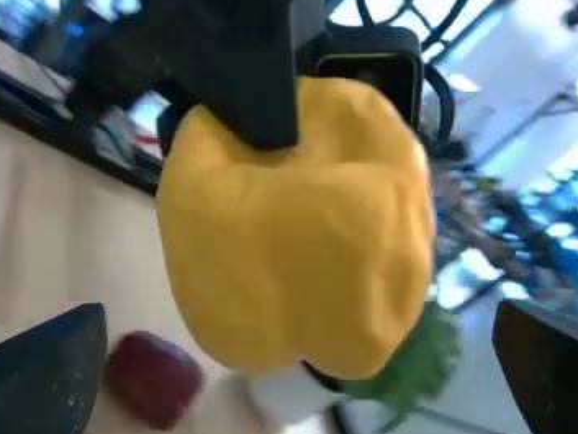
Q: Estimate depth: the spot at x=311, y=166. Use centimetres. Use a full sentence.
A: Relative to the camera, the spot at x=311, y=166 sits at a depth of 13.6 cm.
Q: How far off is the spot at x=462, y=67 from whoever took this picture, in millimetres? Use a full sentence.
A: Relative to the camera, the spot at x=462, y=67 sits at a depth of 4740 mm.
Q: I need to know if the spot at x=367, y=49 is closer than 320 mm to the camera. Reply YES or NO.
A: YES
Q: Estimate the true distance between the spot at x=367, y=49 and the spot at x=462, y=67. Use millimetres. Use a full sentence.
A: Going straight from the spot at x=367, y=49 to the spot at x=462, y=67 covers 4891 mm.
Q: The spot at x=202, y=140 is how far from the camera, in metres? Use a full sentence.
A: In this image, the depth of the spot at x=202, y=140 is roughly 0.140 m.
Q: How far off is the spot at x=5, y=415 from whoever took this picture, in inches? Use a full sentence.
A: The distance from the camera to the spot at x=5, y=415 is 2.8 in.
